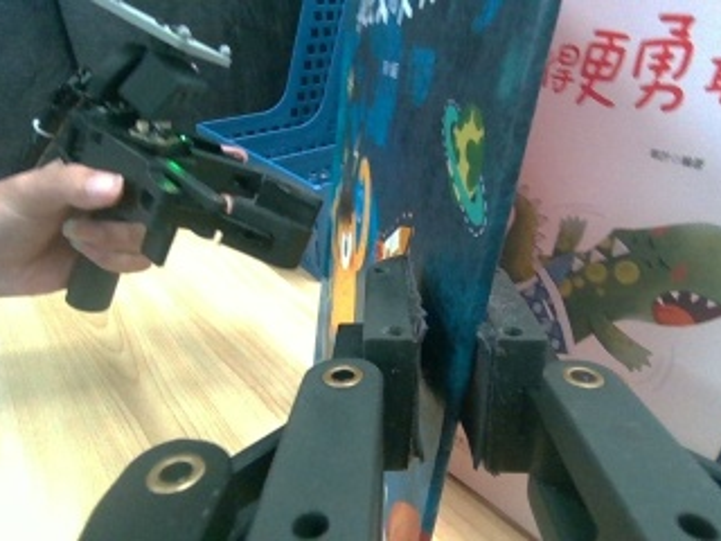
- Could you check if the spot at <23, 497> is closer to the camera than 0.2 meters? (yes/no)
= no
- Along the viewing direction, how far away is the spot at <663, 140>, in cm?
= 14.8
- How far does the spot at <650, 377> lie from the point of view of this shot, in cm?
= 17.3
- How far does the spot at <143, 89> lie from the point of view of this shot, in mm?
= 249
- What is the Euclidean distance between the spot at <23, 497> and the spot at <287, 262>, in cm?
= 18.7
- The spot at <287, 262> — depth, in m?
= 0.247
